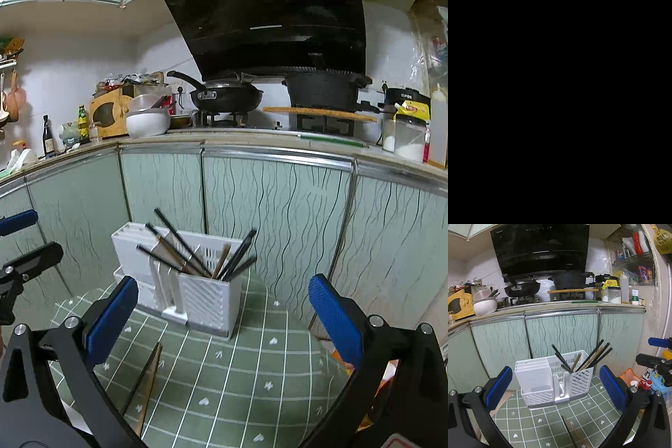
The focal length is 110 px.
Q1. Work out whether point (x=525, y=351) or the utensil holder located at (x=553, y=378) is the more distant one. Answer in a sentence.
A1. That's point (x=525, y=351).

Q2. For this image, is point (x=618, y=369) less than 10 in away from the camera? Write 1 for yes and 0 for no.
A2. 0

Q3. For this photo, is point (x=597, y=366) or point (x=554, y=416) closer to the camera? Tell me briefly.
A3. Going with point (x=554, y=416).

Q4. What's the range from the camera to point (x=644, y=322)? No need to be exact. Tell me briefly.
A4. Close to 26 in.

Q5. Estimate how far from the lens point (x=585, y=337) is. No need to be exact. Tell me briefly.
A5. 26 in, roughly.

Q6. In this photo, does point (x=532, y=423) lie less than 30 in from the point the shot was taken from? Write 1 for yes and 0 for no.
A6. 1

